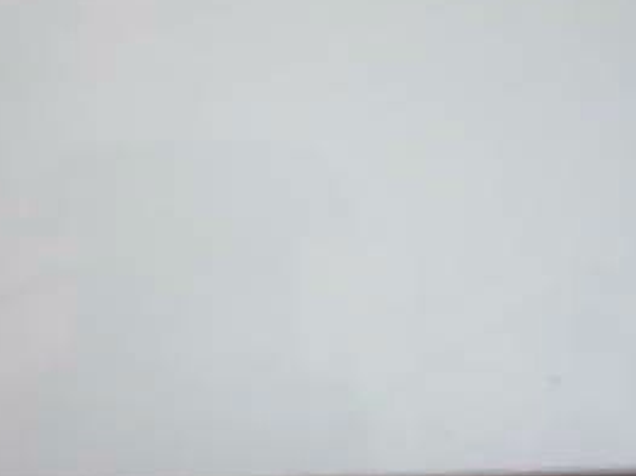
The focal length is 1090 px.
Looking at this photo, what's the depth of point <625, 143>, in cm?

32.7 cm

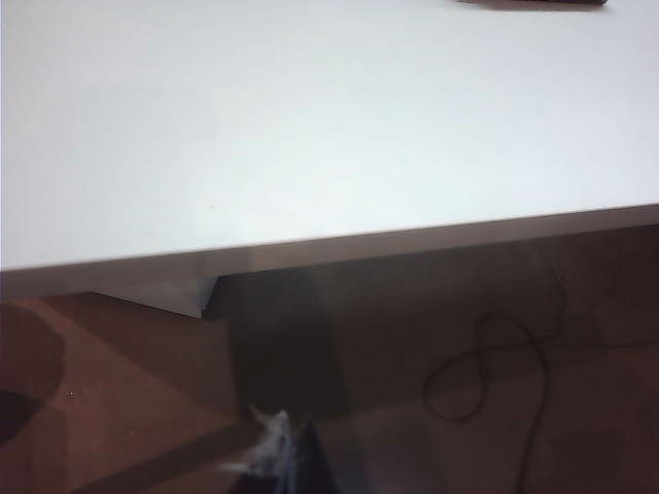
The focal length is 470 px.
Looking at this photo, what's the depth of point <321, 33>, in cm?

33.4 cm

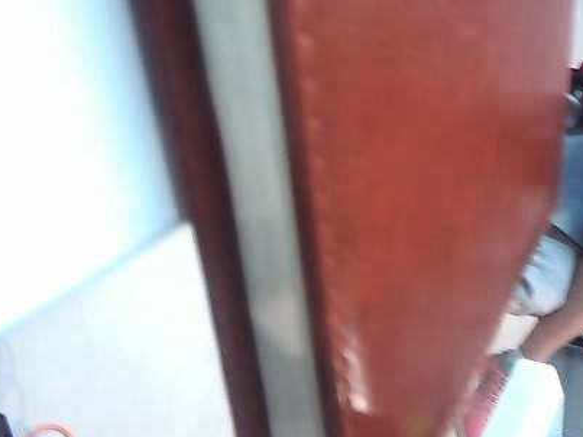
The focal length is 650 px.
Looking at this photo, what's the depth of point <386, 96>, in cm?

8.1 cm

